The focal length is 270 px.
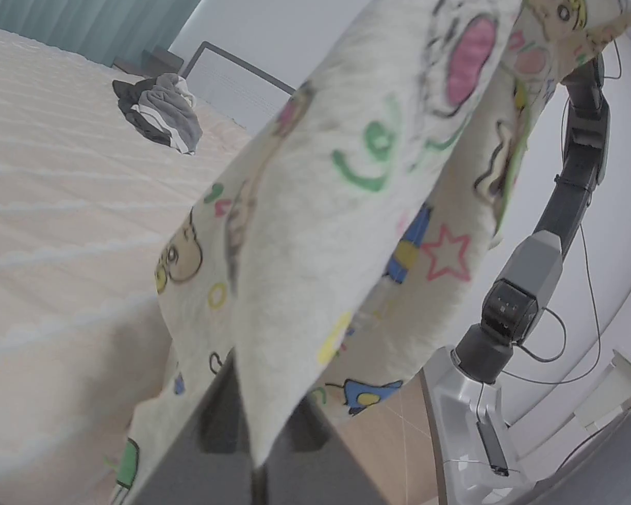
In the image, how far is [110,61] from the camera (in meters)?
1.157

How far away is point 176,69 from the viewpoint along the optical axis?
142.6 cm

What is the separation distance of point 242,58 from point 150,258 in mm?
1700

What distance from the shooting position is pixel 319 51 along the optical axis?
52.24 inches

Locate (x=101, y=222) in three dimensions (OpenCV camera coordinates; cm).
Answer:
(-25.2, -2.9, 25.2)

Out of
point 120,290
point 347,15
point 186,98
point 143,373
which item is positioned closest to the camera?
point 143,373

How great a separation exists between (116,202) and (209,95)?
1576mm

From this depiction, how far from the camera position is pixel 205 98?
4.849 ft

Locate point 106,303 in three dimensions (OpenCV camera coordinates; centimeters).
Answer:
(-17.7, 5.2, 18.8)

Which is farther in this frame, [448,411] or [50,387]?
[448,411]

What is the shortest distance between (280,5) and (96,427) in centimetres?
206.3

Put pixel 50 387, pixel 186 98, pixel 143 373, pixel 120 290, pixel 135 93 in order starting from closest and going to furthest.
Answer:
1. pixel 50 387
2. pixel 143 373
3. pixel 120 290
4. pixel 135 93
5. pixel 186 98

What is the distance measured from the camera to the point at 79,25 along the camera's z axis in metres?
0.759

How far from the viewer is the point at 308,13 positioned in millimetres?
1272

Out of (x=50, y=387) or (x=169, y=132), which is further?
(x=169, y=132)

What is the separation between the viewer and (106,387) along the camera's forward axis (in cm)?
15.0

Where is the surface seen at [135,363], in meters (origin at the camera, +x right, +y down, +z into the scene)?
(-0.137, 0.095, 0.176)

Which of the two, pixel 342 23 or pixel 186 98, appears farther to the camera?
pixel 342 23

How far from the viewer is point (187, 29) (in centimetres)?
139.3

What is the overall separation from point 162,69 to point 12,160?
1835 mm

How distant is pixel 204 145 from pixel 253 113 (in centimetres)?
75.9

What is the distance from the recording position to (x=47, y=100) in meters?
0.321

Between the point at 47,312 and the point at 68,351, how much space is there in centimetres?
3.6
